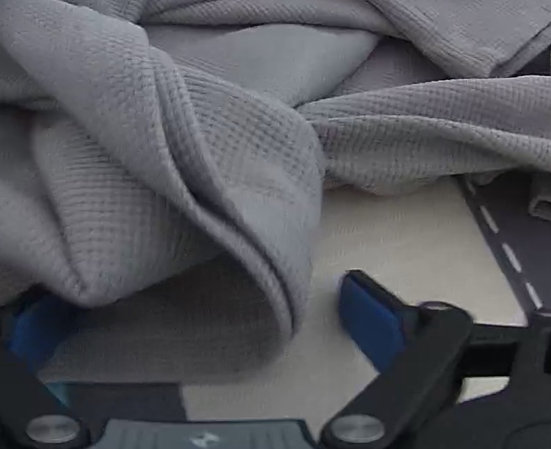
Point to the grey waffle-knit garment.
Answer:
(126,90)

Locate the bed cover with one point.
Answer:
[404,278]

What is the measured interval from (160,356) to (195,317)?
0.047ft

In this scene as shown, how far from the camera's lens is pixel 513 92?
0.531 ft

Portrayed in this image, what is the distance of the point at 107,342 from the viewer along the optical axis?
0.129 m

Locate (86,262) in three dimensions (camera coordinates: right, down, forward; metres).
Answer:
(-0.039, 0.008, 0.103)

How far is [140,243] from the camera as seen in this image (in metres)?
0.106

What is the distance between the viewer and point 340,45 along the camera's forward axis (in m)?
0.179

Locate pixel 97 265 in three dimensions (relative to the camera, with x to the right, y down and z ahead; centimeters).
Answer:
(-3.6, 0.9, 10.3)

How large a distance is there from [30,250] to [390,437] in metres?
0.082

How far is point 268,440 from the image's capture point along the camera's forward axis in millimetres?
64

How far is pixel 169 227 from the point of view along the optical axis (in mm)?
108

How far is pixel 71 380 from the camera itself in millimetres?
126

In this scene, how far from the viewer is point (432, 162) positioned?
16.2cm
